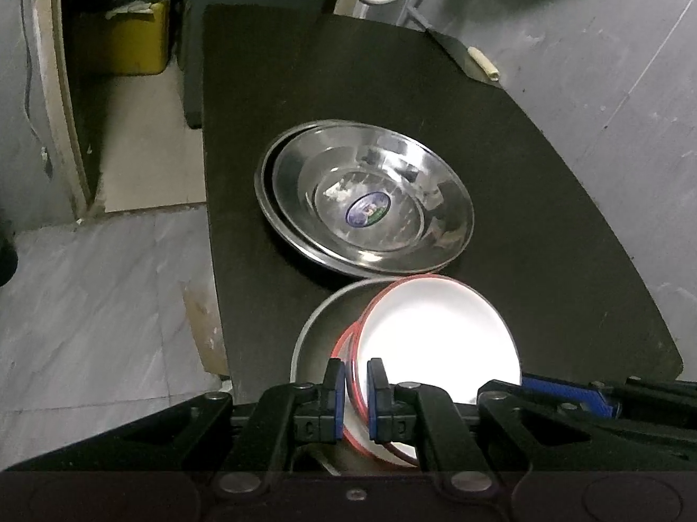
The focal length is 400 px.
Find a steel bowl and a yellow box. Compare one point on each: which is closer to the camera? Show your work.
Steel bowl: at (370, 198), depth ≈ 32.2 cm
Yellow box: at (127, 44), depth ≈ 128.9 cm
Depths: 32.2 < 128.9
Closer: steel bowl
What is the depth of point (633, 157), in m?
0.410
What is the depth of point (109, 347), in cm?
87.8
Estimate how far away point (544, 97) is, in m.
0.530
